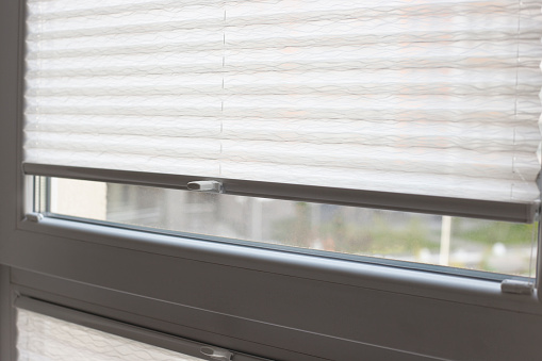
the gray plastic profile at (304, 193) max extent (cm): 54.1
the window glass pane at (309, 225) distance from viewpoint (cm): 95.3
